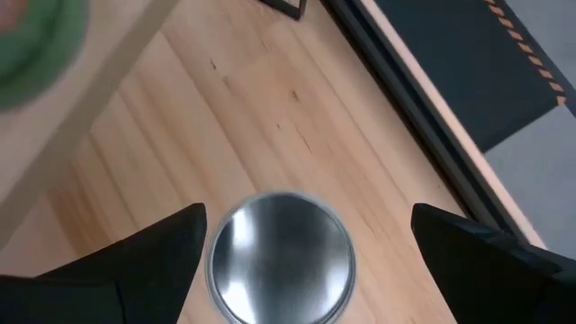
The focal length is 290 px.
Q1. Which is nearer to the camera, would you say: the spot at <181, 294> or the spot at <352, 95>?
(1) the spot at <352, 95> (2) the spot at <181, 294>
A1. 2

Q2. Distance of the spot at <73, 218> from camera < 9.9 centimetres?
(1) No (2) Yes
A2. 1

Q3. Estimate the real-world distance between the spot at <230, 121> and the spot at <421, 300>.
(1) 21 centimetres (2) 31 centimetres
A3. 1

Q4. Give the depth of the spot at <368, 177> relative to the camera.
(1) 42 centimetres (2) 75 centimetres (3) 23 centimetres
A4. 3

